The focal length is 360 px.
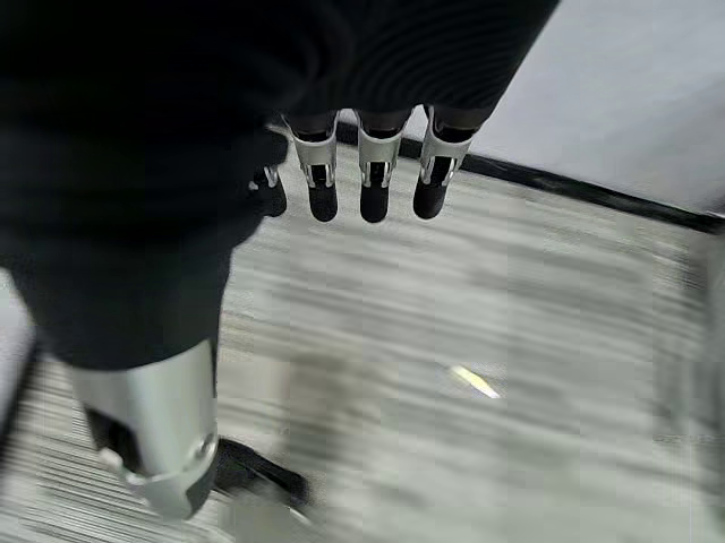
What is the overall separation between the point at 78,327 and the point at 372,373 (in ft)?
1.75

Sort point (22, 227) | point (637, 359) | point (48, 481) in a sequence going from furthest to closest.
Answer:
point (637, 359) → point (48, 481) → point (22, 227)

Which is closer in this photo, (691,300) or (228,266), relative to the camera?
(228,266)

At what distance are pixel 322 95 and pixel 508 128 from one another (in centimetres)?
65.6

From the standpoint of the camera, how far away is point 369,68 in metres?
0.07

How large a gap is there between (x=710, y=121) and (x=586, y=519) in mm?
629

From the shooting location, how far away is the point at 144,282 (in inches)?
3.63

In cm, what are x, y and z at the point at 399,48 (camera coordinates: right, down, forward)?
(1.0, -4.3, 6.3)

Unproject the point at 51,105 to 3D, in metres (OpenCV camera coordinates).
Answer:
(-0.055, -0.034, 0.066)

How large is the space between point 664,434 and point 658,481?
0.254 feet

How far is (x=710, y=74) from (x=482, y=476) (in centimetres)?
64.0

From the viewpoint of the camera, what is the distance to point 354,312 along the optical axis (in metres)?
0.63

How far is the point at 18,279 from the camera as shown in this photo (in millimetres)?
90

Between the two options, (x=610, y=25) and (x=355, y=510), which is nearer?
(x=610, y=25)

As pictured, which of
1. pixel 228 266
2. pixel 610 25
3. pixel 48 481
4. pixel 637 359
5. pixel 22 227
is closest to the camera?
pixel 22 227

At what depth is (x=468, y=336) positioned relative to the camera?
62.9 centimetres

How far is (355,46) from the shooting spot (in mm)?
61

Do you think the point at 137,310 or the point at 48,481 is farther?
the point at 48,481

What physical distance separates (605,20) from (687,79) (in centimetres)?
14.9

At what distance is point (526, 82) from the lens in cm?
52.8

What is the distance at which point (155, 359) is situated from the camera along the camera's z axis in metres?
0.11

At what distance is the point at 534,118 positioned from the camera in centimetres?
58.3

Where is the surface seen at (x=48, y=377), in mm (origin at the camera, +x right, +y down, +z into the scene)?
(-475, 142, 573)
